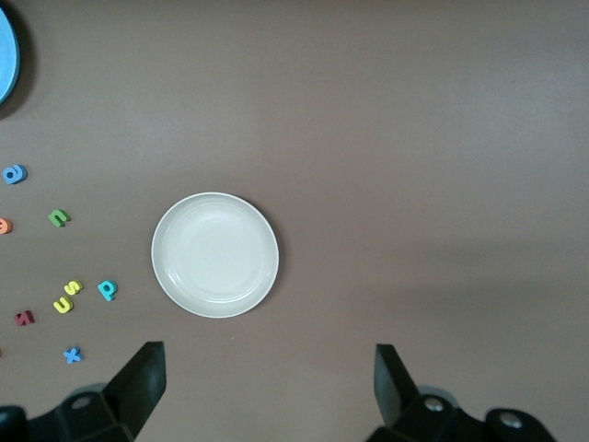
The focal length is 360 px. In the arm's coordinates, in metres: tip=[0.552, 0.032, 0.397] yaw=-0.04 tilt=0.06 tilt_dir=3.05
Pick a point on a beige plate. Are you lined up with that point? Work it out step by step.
Beige plate: pixel (214, 254)
Spot straight below the gripper: (302, 231)
Offset right in the image ≈ -0.140 m
Offset up in the image ≈ -0.036 m
Image right, in the arm's axes = (cos(yaw), sin(yaw)) = (cos(-0.04), sin(-0.04)) = (0.999, -0.040)
Image up, in the arm's axes = (-sin(yaw), cos(yaw)) = (0.040, 0.999)
Move = offset right * image right + offset up * image up = -0.140 * (0.999, -0.040) + (-0.036) * (0.040, 0.999) = (-0.141, -0.030) m
Target = tip + move = (0.552, 0.032) + (-0.141, -0.030) = (0.411, 0.002) m
Length of the move = sqrt((-0.141)^2 + (-0.030)^2) = 0.144 m
Lined up (within 0.02 m)? 0.144 >= 0.02, so no
